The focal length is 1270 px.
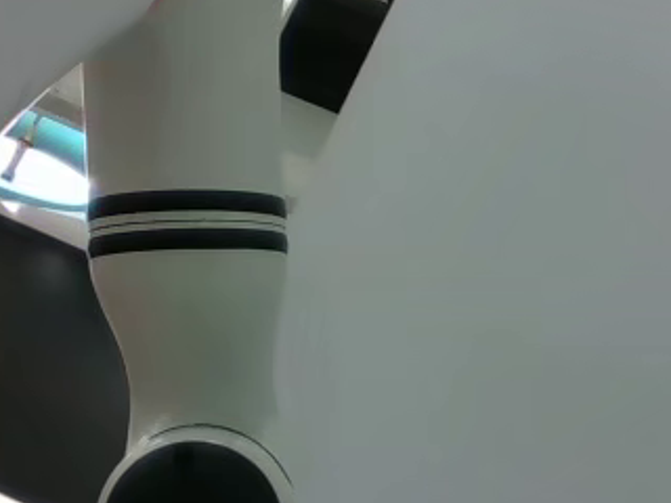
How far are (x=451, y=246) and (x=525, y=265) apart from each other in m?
0.05

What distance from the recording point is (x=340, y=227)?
79.4 cm

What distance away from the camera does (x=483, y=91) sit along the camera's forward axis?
31.78 inches

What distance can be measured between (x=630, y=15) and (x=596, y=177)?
0.11 metres

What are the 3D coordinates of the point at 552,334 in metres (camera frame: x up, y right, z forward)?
(-0.050, 0.131, 0.758)

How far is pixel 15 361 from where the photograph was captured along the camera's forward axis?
513.3 cm

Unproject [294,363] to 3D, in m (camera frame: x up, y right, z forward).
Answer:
(-0.068, -0.025, 0.774)

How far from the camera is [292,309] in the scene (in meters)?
0.78

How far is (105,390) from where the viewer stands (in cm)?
506.4

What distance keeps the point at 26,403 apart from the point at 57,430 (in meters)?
0.17

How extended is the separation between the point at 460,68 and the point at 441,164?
0.07m

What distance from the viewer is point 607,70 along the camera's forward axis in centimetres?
80.0

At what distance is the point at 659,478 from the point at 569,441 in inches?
2.23

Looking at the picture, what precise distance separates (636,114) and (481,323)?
0.540ft

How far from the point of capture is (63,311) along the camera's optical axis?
5179 mm

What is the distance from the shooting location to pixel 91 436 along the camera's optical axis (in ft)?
16.42

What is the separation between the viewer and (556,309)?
762 millimetres

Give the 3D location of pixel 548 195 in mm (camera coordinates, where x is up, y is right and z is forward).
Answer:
(35, 132, 783)
